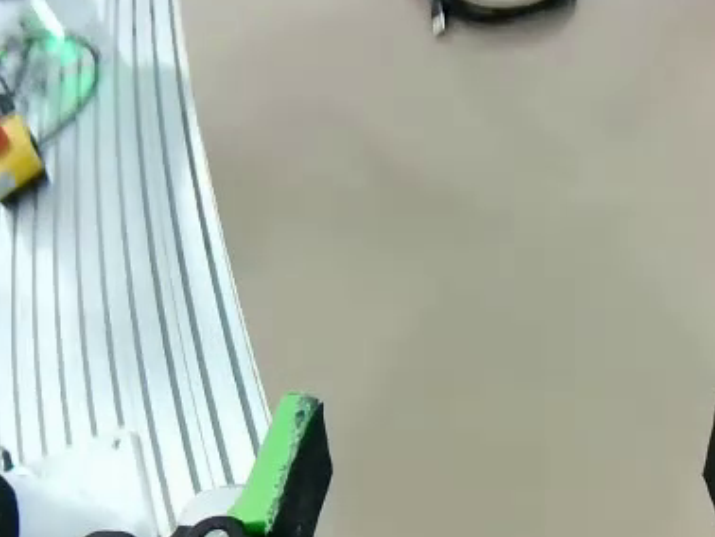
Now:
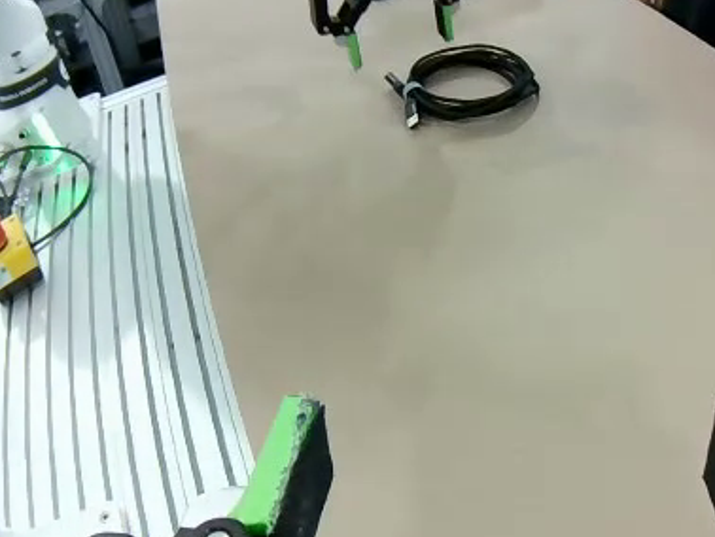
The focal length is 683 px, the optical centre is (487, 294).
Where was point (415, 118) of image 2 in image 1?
[441, 19]
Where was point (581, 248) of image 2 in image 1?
[614, 186]
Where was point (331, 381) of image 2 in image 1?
[347, 327]
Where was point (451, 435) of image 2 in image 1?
[469, 394]
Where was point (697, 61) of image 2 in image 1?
out of view
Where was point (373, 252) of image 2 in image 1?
[392, 179]
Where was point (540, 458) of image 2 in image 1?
[559, 424]
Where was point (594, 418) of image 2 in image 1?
[617, 383]
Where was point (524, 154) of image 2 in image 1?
[558, 70]
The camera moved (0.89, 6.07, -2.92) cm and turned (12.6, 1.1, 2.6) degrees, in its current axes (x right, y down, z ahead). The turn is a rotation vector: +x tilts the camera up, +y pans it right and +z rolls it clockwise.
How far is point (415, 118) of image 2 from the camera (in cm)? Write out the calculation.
In image 1: (441, 19)
Lens distortion: too large to triangulate
Depth by eye ≈ 63.4 cm
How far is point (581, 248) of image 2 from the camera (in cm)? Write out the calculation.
In image 1: (614, 186)
Lens distortion: small
With the camera's turn undone = (614, 186) rotated by (-12.6, -1.1, -2.6) degrees = (598, 332)
Parallax in y = 332 − 248 = 84 px
Pixels from centre = 332 − 294 = 38 px
Depth = (focal length × move down − pixels from centre × move ahead) / parallax = (683 × 6.07 − 38 × (-2.92)) / 84 = (4145.81 − (-110.96)) / 84 = 4256.77 / 84 = 50.7 cm
